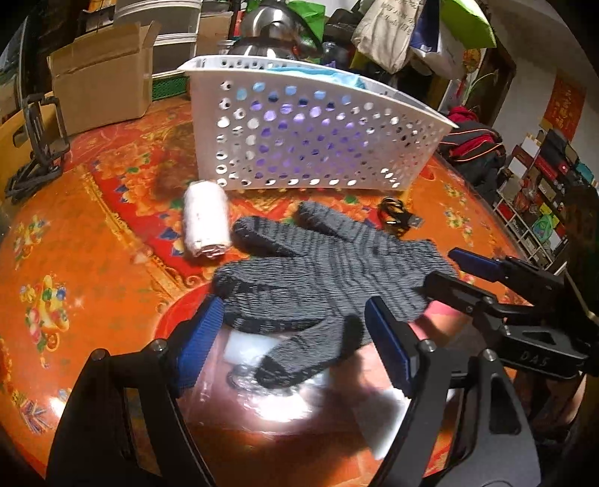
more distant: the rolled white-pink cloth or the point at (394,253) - The point at (394,253)
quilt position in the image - Not visible
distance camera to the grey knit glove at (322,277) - 15.5 cm
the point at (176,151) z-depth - 26.0 cm
